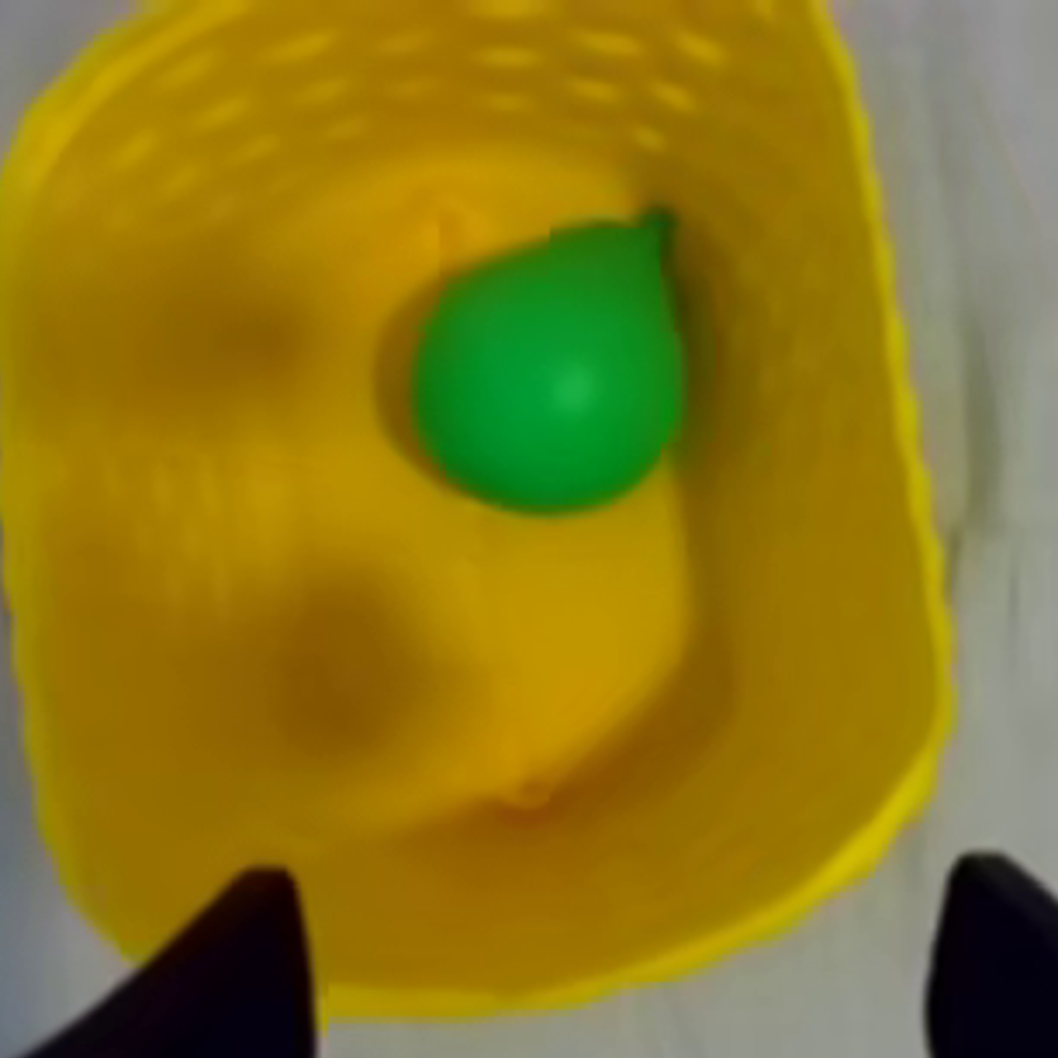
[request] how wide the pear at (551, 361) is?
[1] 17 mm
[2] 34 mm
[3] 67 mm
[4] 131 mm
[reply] [3]
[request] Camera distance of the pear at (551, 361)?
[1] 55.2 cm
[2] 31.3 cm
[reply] [2]
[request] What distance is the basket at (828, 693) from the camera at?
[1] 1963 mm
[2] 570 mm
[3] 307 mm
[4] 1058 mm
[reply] [3]
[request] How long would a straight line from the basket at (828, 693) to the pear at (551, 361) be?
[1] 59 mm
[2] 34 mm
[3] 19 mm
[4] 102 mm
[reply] [4]
